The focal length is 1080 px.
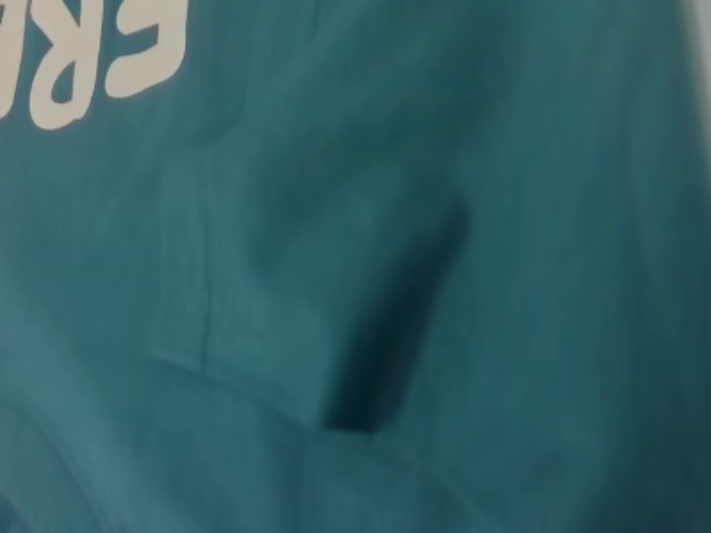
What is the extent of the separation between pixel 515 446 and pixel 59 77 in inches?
7.77

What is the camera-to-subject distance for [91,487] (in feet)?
0.986

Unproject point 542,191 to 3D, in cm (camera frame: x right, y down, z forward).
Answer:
(3.9, -1.6, 22.6)

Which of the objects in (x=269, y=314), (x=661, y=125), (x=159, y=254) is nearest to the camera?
(x=661, y=125)

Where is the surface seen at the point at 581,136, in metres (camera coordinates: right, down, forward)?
(0.047, -0.027, 0.222)

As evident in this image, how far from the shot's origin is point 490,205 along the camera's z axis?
23.3cm

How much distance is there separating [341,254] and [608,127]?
0.221 ft

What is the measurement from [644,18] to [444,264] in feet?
0.218

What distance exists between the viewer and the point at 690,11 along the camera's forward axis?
21.6 centimetres

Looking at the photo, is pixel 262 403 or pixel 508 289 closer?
pixel 508 289

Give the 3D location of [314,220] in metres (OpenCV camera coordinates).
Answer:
(-0.010, -0.011, 0.253)

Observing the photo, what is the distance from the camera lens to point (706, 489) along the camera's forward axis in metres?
0.199

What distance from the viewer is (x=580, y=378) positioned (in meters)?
0.215

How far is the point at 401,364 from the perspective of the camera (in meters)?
0.243

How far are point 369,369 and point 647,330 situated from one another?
0.213 feet

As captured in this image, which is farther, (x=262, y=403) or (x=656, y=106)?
(x=262, y=403)

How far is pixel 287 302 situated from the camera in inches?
10.01

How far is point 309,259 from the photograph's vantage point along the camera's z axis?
0.252 meters

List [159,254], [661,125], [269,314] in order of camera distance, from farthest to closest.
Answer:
1. [159,254]
2. [269,314]
3. [661,125]

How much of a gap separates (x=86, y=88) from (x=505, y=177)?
0.511ft

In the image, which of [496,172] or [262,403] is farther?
[262,403]

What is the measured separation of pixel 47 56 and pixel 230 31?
82 mm

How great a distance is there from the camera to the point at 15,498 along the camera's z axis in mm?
323
